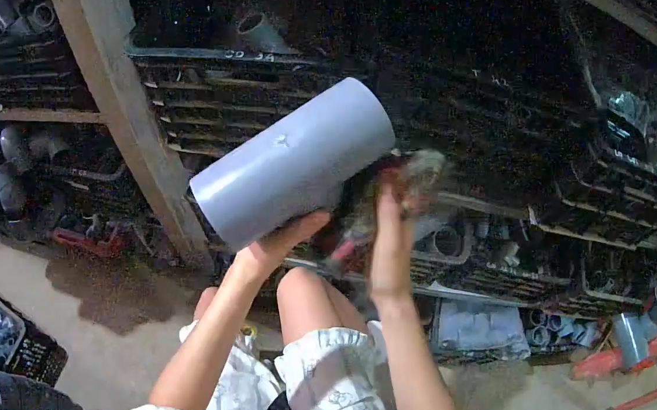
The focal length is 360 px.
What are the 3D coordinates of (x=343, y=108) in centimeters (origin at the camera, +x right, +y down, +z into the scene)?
(1.2, -6.8, 24.9)

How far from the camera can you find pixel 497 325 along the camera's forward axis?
0.878m

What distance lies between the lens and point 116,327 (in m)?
1.043

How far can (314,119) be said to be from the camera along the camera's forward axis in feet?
0.812

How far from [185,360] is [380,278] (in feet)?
0.648

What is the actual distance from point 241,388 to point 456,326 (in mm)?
616

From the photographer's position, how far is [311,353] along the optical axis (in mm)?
503

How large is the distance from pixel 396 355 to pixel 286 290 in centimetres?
31.2

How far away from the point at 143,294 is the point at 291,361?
767 mm

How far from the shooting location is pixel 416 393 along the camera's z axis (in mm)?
323

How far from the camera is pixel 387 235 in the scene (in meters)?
0.292

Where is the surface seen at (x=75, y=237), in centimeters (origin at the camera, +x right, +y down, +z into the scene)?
(-84.4, 12.0, 99.5)

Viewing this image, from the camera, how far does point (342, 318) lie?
0.601 meters

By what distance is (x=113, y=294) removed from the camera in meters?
1.038

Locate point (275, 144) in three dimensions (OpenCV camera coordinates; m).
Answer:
(-0.036, -0.042, 0.242)

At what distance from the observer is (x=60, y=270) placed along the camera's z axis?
1.025m
